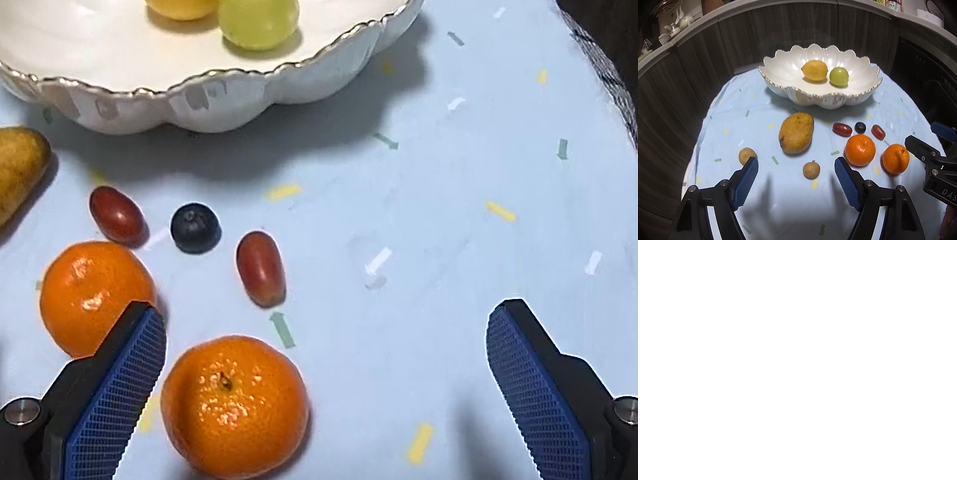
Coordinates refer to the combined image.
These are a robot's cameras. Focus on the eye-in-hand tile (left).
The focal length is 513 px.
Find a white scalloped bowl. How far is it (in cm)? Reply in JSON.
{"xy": [53, 60], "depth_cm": 27.9}
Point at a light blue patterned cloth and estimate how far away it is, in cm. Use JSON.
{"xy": [483, 178], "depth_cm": 24.0}
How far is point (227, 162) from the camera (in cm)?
24.5
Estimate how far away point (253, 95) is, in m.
0.205
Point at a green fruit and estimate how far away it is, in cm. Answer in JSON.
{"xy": [259, 8], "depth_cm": 27.5}
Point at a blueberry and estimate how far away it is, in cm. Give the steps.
Location: (196, 226)
Edge pixels: (195, 202), (195, 254)
Apparent size = 254 - 202 = 52 px
Actual size ≈ 2.2 cm
Depth = focal length * actual size / apparent size = 513 * 2.2 / 52 = 21.7 cm
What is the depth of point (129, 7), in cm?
33.5
